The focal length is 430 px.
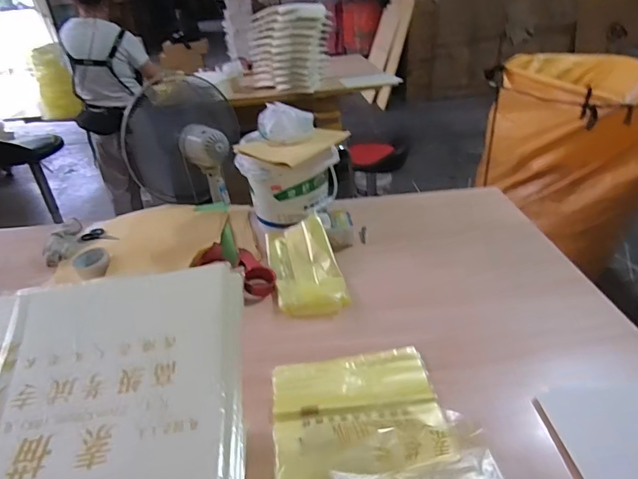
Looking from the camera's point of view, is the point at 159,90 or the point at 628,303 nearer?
the point at 628,303

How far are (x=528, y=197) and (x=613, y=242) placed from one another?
0.421 metres

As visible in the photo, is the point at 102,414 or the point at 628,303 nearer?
the point at 102,414

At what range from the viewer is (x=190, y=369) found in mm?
387

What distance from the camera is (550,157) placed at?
5.720 feet

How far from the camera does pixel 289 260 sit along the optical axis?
1.124 meters

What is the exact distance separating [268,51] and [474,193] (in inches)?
73.00

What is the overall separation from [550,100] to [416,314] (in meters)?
1.159

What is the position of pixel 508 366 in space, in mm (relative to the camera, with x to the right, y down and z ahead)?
(430, 288, 994)

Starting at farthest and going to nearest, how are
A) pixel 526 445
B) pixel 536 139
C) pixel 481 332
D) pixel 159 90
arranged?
pixel 159 90 → pixel 536 139 → pixel 481 332 → pixel 526 445

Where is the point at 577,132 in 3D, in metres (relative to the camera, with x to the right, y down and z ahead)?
(0.951, -0.394, 1.603)

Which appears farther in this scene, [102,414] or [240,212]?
[240,212]

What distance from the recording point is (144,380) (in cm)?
37.9

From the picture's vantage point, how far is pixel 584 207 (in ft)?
5.661

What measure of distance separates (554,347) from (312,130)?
778 mm

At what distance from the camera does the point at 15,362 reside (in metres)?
0.404

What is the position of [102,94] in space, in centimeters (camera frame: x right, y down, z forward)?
(-110.4, -74.0, 218.9)

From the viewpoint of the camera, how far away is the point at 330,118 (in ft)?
8.954

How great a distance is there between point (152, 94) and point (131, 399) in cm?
225.2

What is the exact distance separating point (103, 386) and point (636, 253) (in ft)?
8.286

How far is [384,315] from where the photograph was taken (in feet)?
3.719

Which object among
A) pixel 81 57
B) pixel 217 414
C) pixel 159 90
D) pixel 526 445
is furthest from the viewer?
pixel 159 90

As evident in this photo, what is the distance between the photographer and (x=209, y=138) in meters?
1.356
